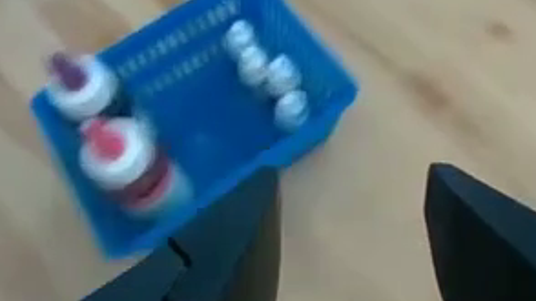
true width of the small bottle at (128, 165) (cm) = 3.0
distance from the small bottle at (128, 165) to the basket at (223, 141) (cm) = 10.7
